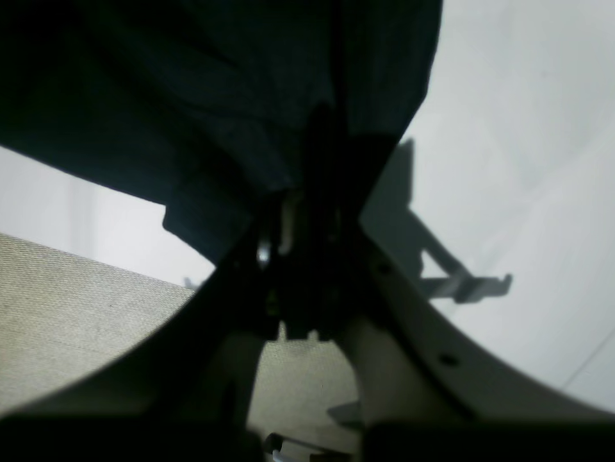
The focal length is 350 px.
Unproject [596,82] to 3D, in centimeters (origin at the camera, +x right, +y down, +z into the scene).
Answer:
(13.3, -6.8, 16.1)

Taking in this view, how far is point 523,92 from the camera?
0.530 feet

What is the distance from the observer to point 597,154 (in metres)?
0.176

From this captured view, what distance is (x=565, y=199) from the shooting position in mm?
186

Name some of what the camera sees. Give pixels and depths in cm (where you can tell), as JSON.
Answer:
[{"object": "t-shirt", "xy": [182, 97]}, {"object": "table", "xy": [566, 161], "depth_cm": 17.7}]

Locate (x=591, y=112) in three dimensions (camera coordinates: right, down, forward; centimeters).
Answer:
(13.5, -5.6, 16.6)

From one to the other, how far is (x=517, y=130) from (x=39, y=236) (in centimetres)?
25.1

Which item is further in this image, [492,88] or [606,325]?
[606,325]

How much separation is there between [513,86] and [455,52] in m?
0.032

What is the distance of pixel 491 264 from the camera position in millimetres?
203

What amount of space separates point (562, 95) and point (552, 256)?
89mm

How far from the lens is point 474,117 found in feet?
0.541

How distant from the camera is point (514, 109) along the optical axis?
6.48 inches

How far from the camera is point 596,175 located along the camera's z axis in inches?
7.13

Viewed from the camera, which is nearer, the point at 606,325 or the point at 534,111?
the point at 534,111

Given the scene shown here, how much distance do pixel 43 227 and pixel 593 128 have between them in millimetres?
284

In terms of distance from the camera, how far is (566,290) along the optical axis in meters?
0.214
